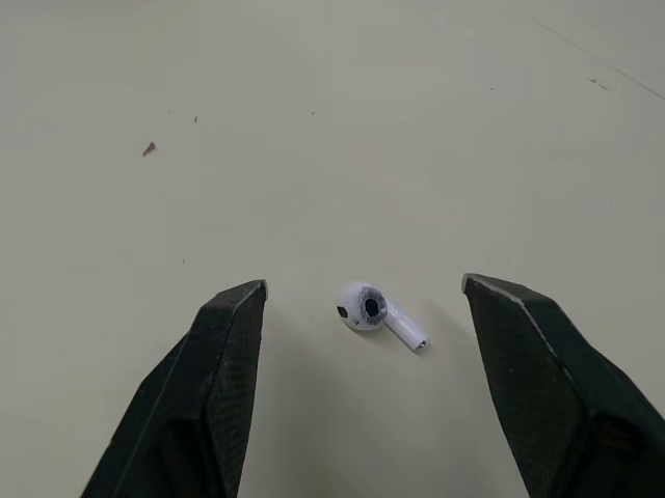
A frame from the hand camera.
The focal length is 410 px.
Give the depth of the single white earbud at (x=369, y=309) relative to the camera.
A) 90 millimetres
B) 133 millimetres
Answer: B
Is the spot at (x=504, y=392) nearer to the camera than the spot at (x=150, y=410), or the other way round?
A) the spot at (x=504, y=392)
B) the spot at (x=150, y=410)
Answer: B
The spot at (x=516, y=336) is how far from the camera?
A) 40 millimetres
B) 76 millimetres
Answer: B
between the spot at (x=364, y=408) and the spot at (x=573, y=347) which is further from camera
A) the spot at (x=573, y=347)
B) the spot at (x=364, y=408)
Answer: B
How far away from the viewer does the spot at (x=242, y=425) sit?
A) 76 millimetres
B) 128 millimetres
C) 26 millimetres
D) 45 millimetres
Answer: A
What depth does the camera see the spot at (x=521, y=308) at?
A) 74 millimetres
B) 330 millimetres
C) 157 millimetres
Answer: A
